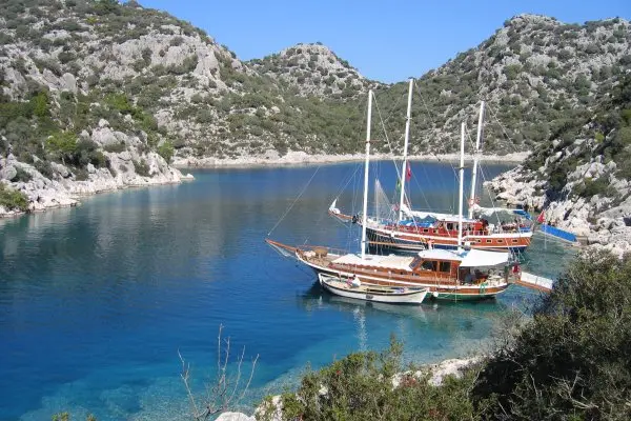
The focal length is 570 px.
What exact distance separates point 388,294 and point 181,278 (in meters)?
13.0

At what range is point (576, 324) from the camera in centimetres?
1322

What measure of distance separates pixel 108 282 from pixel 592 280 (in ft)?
88.3

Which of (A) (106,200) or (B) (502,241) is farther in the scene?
(A) (106,200)

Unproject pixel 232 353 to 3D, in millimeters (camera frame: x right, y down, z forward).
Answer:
(-3472, 5993, 23906)

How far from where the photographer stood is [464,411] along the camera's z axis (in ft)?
36.2

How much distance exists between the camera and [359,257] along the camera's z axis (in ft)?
109

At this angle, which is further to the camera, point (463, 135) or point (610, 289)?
point (463, 135)

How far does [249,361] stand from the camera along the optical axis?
22891mm

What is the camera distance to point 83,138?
257 ft

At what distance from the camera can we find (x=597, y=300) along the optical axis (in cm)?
1470

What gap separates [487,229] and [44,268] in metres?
30.8

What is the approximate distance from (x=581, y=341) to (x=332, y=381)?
517cm

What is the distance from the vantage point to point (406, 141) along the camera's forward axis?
4450cm

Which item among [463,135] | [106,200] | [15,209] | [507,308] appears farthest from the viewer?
[106,200]

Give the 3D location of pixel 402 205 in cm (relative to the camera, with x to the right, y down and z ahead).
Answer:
(707, -39, 4634)

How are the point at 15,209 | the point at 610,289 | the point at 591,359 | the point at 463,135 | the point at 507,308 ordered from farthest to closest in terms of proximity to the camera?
the point at 15,209 → the point at 463,135 → the point at 507,308 → the point at 610,289 → the point at 591,359

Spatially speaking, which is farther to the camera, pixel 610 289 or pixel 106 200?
pixel 106 200

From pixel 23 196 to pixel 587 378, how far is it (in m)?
57.2

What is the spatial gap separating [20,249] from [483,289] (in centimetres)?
3195

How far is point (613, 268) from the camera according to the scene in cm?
1662

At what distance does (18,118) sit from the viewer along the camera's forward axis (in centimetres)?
7238

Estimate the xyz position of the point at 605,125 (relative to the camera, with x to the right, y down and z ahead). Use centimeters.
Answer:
(2877, -841, 5644)
